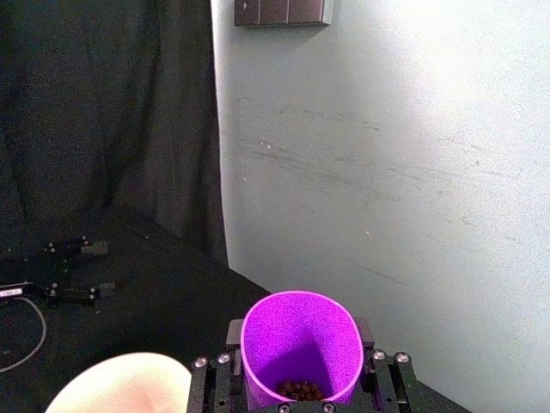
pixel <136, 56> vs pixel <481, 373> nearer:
Pixel <481, 373>
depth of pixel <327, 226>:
85 centimeters
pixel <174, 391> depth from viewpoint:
35 centimeters
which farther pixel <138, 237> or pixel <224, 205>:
Pixel <224, 205>
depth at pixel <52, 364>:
45 centimeters
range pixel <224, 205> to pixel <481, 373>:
80 centimeters
